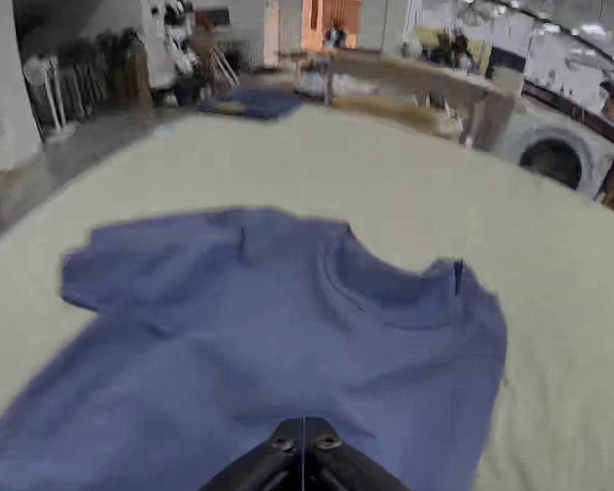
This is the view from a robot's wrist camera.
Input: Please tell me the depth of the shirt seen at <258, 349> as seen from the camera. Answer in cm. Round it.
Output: 25
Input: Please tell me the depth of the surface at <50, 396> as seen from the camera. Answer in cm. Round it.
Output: 18
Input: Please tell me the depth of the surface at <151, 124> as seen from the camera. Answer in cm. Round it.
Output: 256
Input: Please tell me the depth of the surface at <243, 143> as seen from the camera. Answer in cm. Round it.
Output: 60
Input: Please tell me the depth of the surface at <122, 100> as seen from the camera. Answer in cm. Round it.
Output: 342
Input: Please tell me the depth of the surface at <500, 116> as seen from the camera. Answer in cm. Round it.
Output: 112
